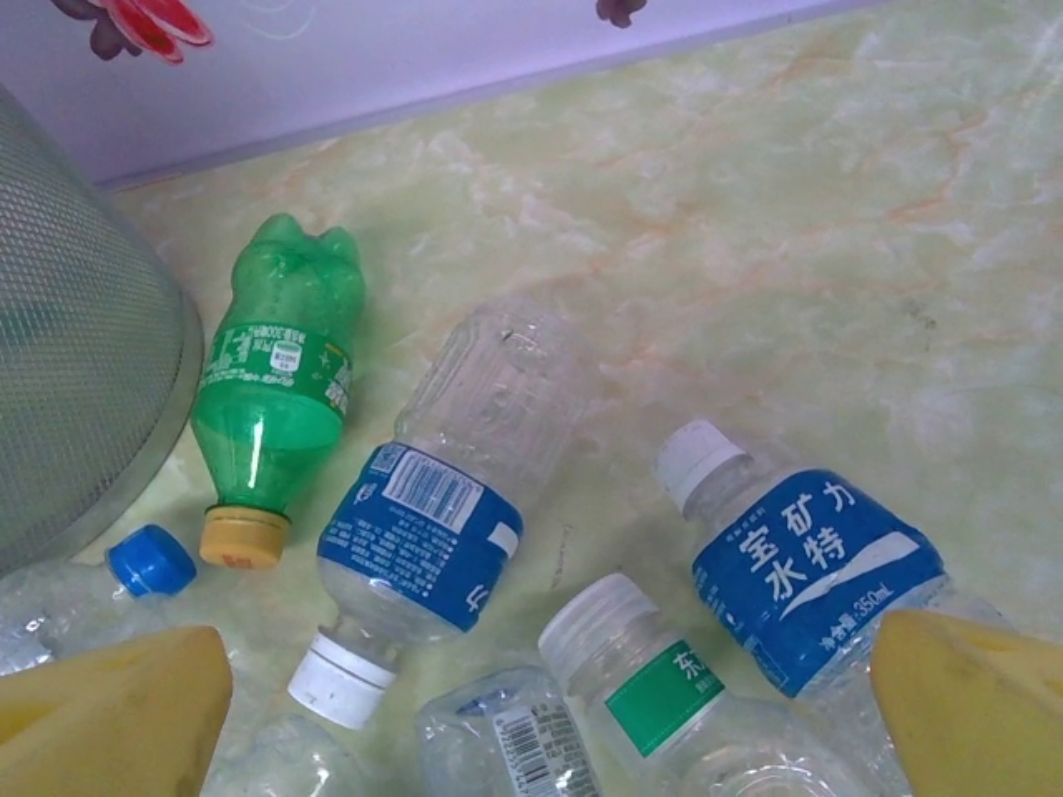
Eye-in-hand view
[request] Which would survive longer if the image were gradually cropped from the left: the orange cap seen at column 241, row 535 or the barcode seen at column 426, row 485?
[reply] the barcode
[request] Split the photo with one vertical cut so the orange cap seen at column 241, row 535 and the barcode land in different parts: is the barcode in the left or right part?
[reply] right
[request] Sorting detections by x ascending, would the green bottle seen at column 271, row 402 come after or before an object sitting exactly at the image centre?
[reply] before
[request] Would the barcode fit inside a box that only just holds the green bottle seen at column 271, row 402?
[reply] yes
